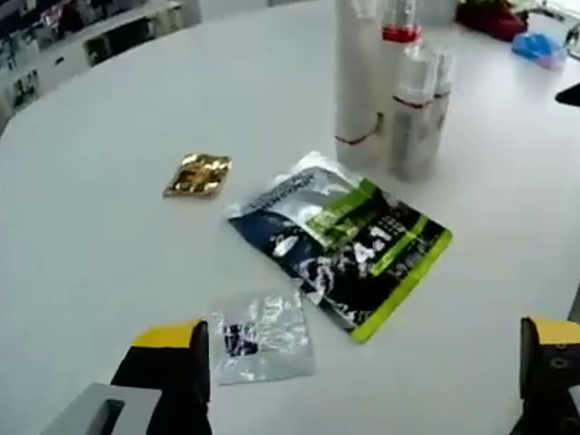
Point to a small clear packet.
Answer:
(260, 336)

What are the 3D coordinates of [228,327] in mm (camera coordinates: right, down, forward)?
(-44, 74, 199)

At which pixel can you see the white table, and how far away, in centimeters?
[107, 225], 27.8 centimeters

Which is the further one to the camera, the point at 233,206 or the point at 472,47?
the point at 472,47

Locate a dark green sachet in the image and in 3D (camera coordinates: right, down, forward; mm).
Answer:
(341, 241), at (39, 18, 233)

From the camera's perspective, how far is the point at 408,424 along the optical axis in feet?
0.464

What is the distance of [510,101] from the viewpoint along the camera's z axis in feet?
1.235

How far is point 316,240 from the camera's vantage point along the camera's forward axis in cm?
23.6

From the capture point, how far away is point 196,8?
2.139m

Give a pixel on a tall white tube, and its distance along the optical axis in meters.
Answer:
(357, 51), 0.206 meters

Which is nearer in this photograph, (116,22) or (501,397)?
(501,397)

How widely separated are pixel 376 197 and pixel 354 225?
37mm

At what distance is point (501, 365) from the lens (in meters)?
0.150

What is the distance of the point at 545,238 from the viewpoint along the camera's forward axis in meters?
0.206

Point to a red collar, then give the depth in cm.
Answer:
(401,32), 21.9 cm

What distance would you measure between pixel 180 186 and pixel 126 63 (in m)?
0.644

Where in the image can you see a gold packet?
(197,175)

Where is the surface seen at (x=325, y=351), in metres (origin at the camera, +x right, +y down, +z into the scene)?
(0.019, 0.084, 0.182)

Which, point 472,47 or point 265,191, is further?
point 472,47

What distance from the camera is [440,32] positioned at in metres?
0.665

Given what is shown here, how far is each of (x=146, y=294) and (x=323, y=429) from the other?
0.527 feet

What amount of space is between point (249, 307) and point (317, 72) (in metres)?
0.407

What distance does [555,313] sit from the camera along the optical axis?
16.0 centimetres
